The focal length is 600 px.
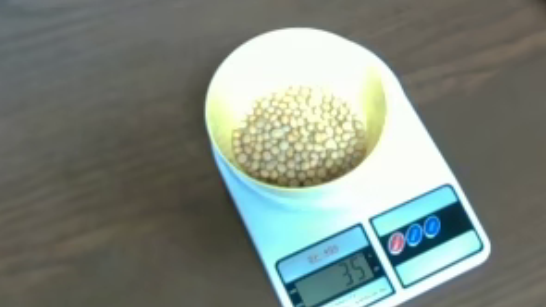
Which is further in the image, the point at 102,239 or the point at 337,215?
the point at 102,239

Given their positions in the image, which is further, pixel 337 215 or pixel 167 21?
pixel 167 21

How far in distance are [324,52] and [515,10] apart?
0.211 metres

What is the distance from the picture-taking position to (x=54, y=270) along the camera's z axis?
0.443m

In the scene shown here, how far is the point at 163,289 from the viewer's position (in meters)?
0.430

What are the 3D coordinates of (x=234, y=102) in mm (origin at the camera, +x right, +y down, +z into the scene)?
(-25, -34, 428)

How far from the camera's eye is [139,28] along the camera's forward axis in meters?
0.536

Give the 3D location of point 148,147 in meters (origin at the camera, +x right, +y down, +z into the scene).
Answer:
(-0.093, -0.003, 0.484)

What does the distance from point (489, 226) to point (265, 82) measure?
195 millimetres

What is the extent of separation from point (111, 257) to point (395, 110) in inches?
9.20

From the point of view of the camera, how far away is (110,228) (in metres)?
0.455

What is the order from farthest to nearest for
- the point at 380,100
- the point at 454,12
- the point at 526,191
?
the point at 454,12 > the point at 526,191 > the point at 380,100

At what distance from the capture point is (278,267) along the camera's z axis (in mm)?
409

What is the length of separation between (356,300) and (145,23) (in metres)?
0.297

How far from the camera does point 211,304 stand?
42.2cm

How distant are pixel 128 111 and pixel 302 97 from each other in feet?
0.483

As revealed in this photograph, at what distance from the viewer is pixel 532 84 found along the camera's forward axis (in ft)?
1.591

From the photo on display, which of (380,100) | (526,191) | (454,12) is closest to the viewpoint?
(380,100)

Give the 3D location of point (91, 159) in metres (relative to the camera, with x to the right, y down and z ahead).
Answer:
(-0.135, 0.007, 0.482)

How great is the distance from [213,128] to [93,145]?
13.7cm

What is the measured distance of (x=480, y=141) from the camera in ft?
1.522

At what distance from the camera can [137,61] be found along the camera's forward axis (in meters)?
0.521

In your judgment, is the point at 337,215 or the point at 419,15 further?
the point at 419,15
